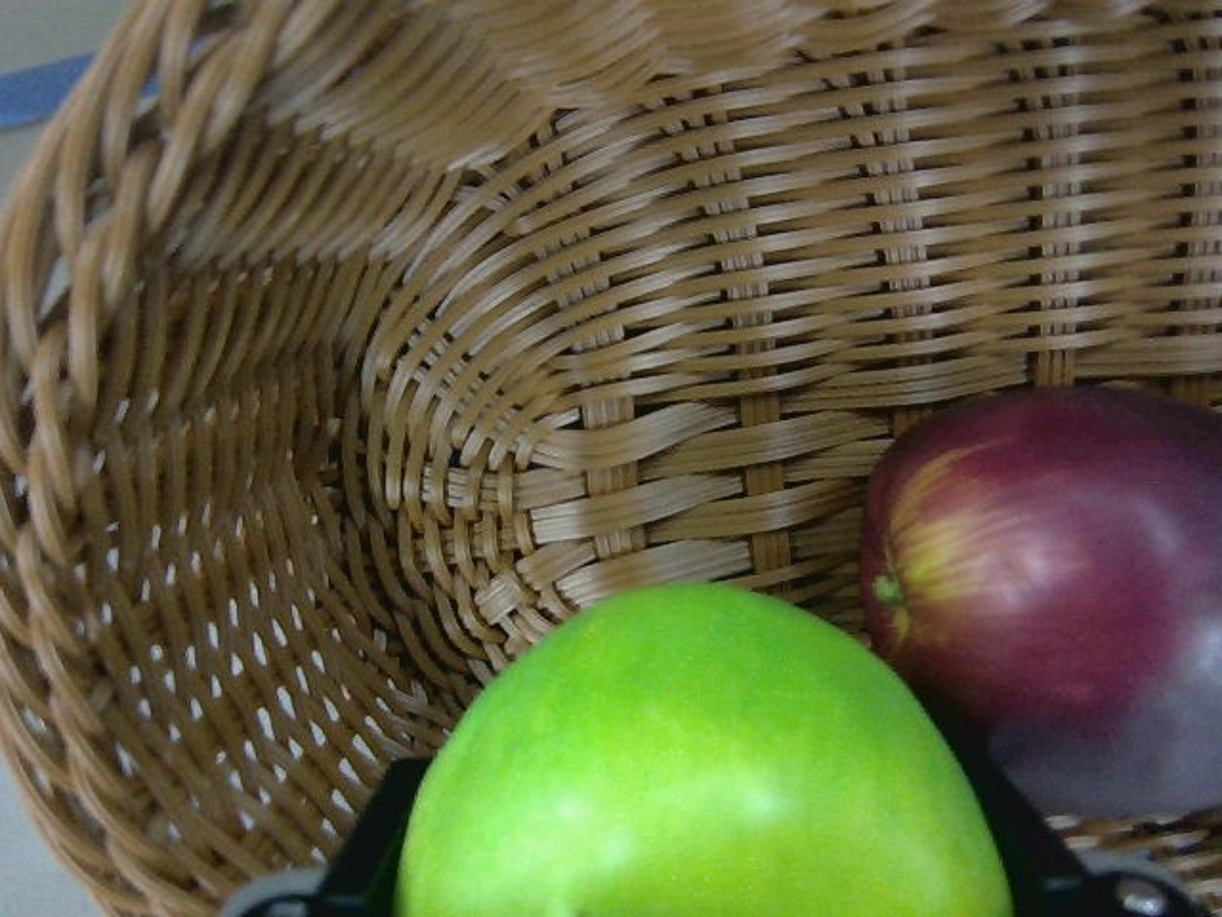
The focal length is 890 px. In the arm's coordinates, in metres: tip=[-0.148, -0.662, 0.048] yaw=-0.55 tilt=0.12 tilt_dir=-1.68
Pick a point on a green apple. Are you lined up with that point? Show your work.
Green apple: at (701, 753)
Where the gripper would land: (657, 671)
Gap right in the picture ≈ -0.003 m
Gap up in the picture ≈ 0.030 m (measured in the arm's xy plane; from this camera angle, the point appears below the landing spot)
Picture right, in the arm's axes = (cos(yaw), sin(yaw)) = (cos(-0.55), sin(-0.55)) = (0.853, -0.523)
Picture up, in the arm's axes = (-sin(yaw), cos(yaw)) = (0.523, 0.853)
Move = gap right × picture right + gap up × picture up = -0.003 × (0.853, -0.523) + 0.030 × (0.523, 0.853) = (0.013, 0.027) m
Target = tip + move = (-0.148, -0.662) + (0.013, 0.027) = (-0.135, -0.635) m
Length of the move = √(0.013² + 0.027²) = 0.030 m
Lined up (within 0.02 m)? 0.030 ≥ 0.02, so no
